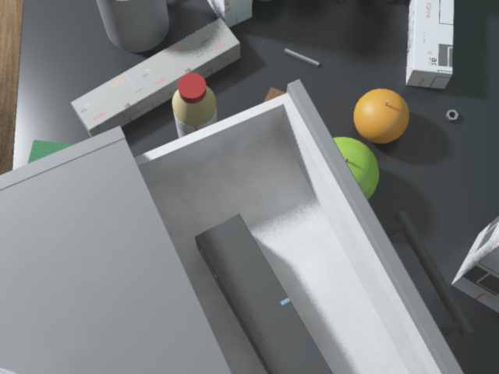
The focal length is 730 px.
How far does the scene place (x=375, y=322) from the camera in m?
0.630

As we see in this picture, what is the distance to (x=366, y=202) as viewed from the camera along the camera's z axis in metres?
0.592

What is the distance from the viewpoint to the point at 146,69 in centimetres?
88.5

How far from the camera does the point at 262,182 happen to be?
67.3 cm

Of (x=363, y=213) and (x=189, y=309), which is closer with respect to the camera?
(x=189, y=309)

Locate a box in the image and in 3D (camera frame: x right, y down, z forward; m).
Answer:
[157,79], at (-0.111, -0.130, 0.881)

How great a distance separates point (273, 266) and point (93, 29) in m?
0.463

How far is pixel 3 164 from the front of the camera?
173.5 cm

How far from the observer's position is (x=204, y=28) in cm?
90.6

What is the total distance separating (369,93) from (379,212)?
140mm

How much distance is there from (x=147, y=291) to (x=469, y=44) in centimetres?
59.4

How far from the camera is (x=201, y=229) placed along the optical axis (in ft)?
2.157

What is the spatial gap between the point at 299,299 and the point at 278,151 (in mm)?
140

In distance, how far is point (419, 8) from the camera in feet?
3.001

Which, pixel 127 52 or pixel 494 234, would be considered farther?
pixel 127 52

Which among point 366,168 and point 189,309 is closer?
point 189,309

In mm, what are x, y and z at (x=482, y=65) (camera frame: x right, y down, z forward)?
(296, -154, 933)

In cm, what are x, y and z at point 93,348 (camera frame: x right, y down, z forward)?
(-11.4, 11.9, 53.7)
